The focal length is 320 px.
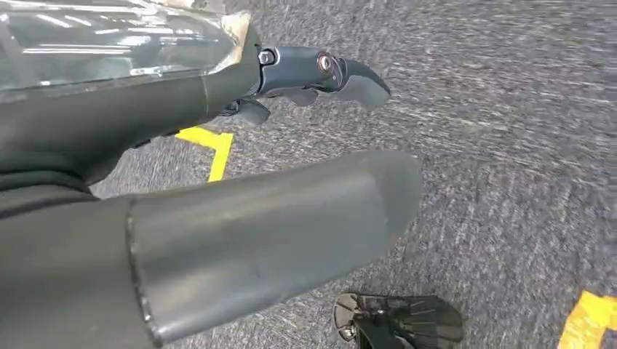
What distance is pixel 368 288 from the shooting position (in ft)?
1.924

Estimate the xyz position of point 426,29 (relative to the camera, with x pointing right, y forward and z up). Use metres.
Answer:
(0.227, 0.602, 0.282)

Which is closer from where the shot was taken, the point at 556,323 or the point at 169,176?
the point at 556,323

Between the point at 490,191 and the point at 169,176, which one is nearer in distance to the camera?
the point at 490,191

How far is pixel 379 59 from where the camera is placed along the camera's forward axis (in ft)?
2.077

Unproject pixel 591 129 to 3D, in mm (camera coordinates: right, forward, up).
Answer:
(436, 480, 73)

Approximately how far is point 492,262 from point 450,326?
0.125 meters

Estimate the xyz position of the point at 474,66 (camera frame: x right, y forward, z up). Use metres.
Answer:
(0.298, 0.558, 0.196)

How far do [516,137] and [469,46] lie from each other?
18.5 centimetres

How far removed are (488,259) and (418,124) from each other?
0.260 meters

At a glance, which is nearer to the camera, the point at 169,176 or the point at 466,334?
the point at 466,334

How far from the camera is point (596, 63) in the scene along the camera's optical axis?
487 millimetres

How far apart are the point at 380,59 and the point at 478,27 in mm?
179

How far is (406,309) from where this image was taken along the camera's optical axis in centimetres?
52.1

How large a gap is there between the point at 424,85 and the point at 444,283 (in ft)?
1.177

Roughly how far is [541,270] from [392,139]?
317 millimetres

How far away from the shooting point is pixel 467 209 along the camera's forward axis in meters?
0.536

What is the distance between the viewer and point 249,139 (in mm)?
736

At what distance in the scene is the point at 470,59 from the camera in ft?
1.846

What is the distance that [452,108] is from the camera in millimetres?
565

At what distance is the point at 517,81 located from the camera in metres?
0.528
